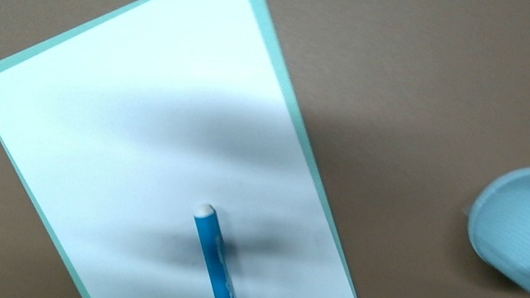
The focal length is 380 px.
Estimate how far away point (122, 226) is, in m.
0.302
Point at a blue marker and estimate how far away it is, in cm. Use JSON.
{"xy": [207, 223], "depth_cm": 28.5}
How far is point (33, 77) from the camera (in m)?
0.273
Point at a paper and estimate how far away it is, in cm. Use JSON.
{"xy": [155, 111], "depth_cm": 27.5}
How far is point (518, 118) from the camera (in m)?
0.264
